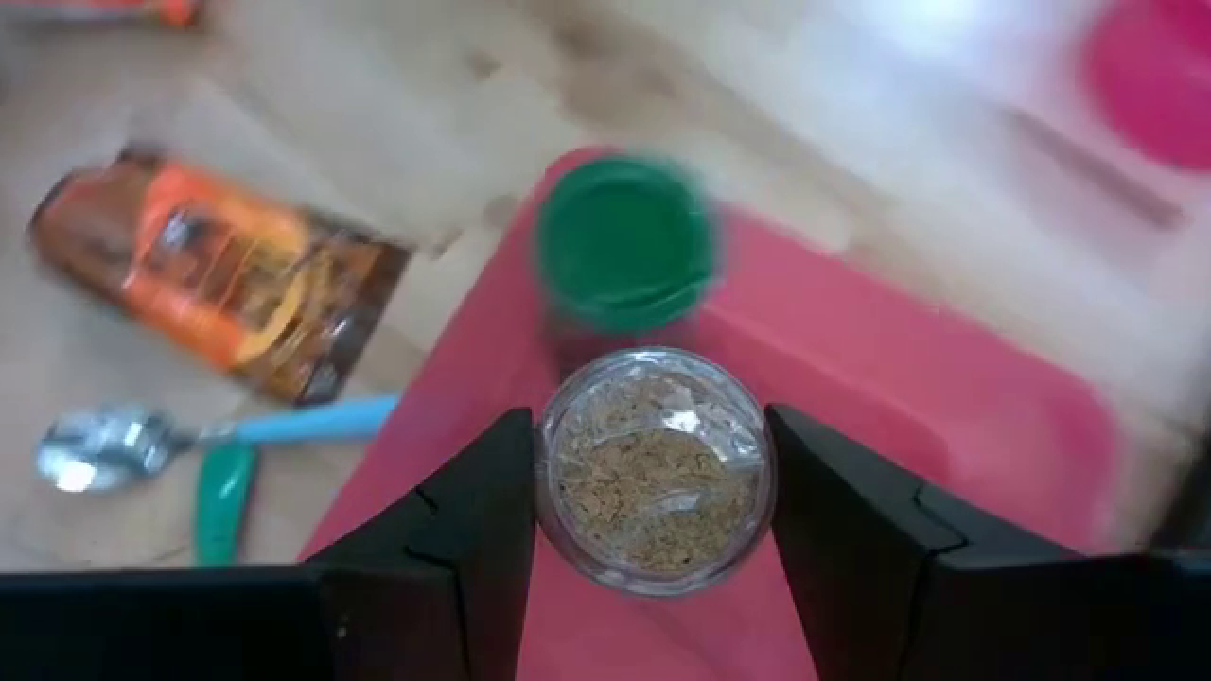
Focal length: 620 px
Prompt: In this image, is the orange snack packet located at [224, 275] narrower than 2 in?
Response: no

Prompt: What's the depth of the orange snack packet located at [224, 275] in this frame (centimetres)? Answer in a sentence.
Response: The orange snack packet located at [224, 275] appears at a camera distance of 24.4 cm.

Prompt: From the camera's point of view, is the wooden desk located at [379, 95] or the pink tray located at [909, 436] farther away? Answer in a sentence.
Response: For the pink tray located at [909, 436] versus the wooden desk located at [379, 95], the deeper object is the wooden desk.

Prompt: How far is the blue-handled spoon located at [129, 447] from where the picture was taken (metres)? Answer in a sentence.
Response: The distance from the camera to the blue-handled spoon located at [129, 447] is 0.231 m.

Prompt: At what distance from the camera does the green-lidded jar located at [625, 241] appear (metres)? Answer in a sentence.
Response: The green-lidded jar located at [625, 241] is at a depth of 0.143 m.

